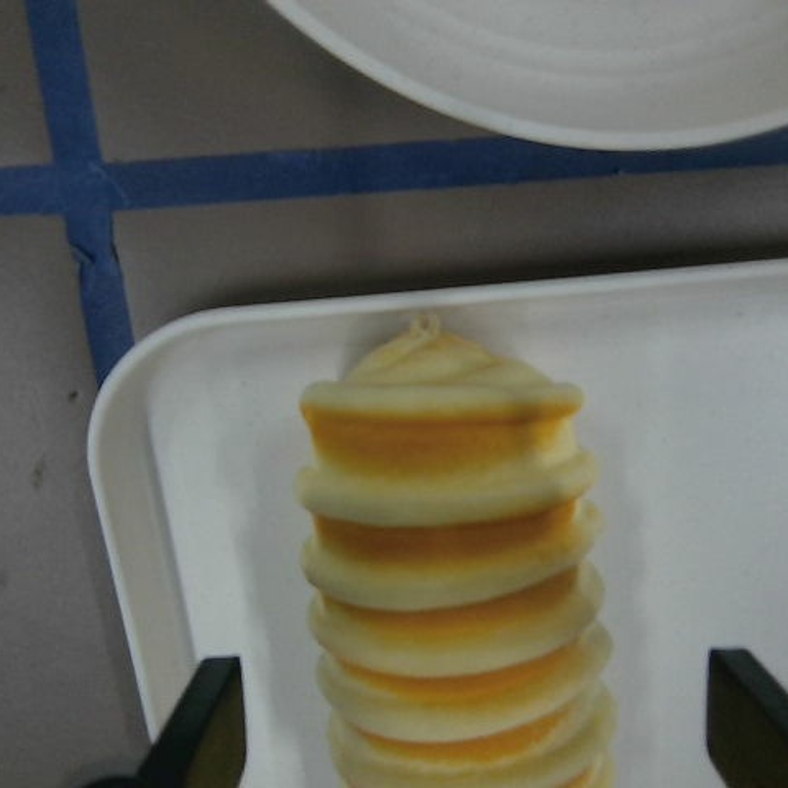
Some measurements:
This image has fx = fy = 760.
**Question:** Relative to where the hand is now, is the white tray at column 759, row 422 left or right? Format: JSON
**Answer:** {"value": "right"}

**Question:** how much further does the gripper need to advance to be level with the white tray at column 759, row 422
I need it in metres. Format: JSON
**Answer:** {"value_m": 0.030}

